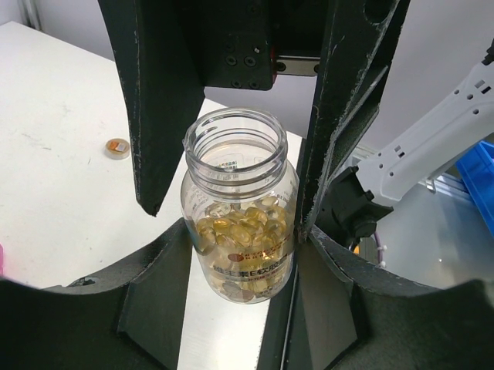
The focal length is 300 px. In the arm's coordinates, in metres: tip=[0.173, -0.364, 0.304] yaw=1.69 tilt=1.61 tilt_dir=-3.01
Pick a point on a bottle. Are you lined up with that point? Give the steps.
Bottle: at (241, 180)
Going straight down, the gripper lands at: (245, 224)
Offset right in the image: about -0.014 m
Offset up in the image: about -0.014 m, after correcting for the viewing angle (in raw pixels, the point is above the landing spot)
Image right, in the arm's axes = (cos(yaw), sin(yaw)) = (cos(1.69), sin(1.69)) = (-0.119, 0.993)
Image up, in the arm's axes = (-sin(yaw), cos(yaw)) = (-0.993, -0.119)
Move = offset right * image right + offset up * image up = -0.014 * (-0.119, 0.993) + (-0.014) * (-0.993, -0.119) = (0.016, -0.012) m
Target = tip + move = (0.173, -0.364) + (0.016, -0.012) = (0.189, -0.376) m
Distance to move = sqrt(0.016^2 + (-0.012)^2) = 0.02000 m
Lined up (within 0.02 m)? 0.02000 >= 0.02, so no
